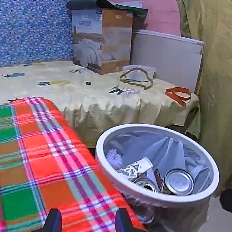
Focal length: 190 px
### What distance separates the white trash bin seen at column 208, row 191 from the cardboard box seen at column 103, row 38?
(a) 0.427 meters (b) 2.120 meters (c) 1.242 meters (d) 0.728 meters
c

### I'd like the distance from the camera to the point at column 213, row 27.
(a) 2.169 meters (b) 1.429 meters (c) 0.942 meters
c

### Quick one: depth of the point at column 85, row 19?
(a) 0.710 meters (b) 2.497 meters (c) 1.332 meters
c

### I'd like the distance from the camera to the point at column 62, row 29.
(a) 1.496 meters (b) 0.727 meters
a

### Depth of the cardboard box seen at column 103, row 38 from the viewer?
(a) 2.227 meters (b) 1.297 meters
b

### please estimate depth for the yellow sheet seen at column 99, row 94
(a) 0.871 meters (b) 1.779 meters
a

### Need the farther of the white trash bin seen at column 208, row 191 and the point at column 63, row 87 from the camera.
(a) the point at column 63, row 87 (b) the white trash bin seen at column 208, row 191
a

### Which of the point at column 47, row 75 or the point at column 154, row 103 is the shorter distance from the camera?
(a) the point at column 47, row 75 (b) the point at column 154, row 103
b

